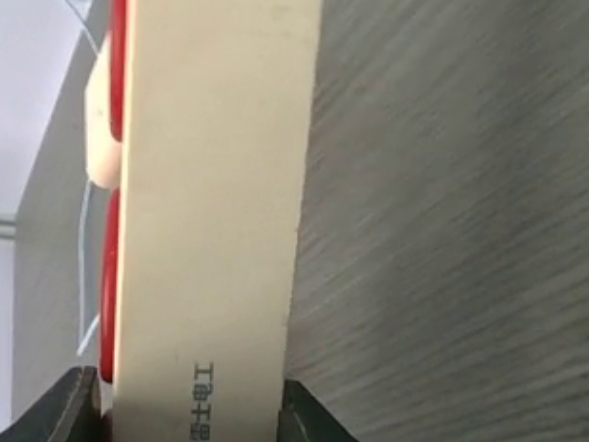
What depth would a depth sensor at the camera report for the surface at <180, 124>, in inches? Roughly 4.6 in.
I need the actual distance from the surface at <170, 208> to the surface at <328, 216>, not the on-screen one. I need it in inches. Approximately 5.6 in.
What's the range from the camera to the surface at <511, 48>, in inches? Around 7.5 in.
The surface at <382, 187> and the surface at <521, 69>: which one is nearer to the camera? Closer: the surface at <521, 69>
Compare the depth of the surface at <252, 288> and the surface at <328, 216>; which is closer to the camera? Closer: the surface at <252, 288>
